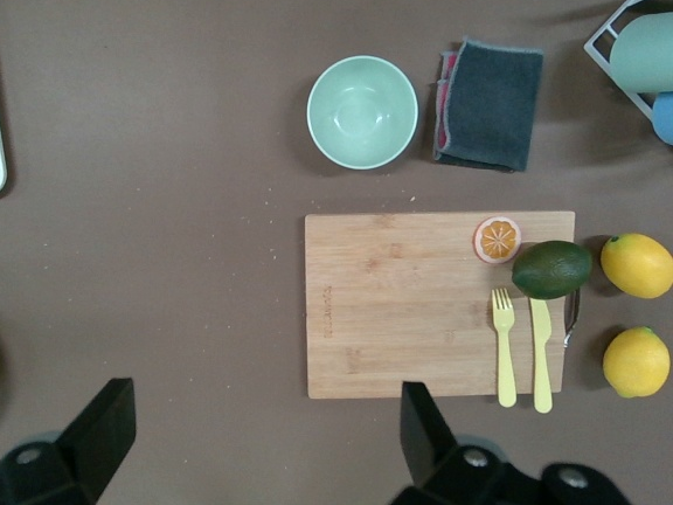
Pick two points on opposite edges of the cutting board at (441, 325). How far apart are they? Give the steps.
True span ≈ 23.8 cm
Edge pixels: (439, 212), (443, 396)
Apparent span = √((443 − 439)² + (396 − 212)²) = 184 px
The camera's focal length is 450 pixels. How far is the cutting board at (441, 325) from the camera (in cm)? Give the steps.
Depth = focal length × true span ÷ apparent span = 450 × 23.8 ÷ 184 = 58.2 cm
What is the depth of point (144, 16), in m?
0.523
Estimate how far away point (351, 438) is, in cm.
60.3
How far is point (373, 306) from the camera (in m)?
0.561
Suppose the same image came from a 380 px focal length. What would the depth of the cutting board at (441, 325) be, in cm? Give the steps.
Depth = focal length × true span ÷ apparent span = 380 × 23.8 ÷ 184 = 49.2 cm
